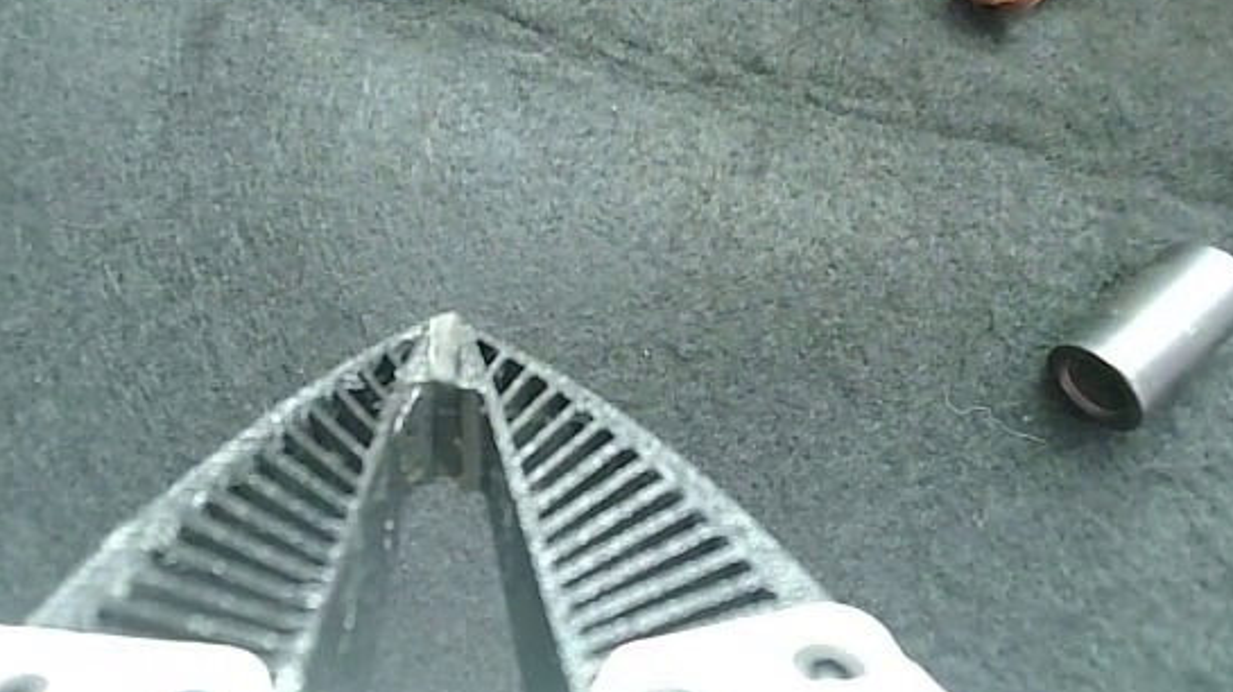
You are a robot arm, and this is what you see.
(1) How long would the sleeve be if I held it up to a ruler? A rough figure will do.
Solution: 4 cm
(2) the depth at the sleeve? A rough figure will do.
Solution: 17 cm
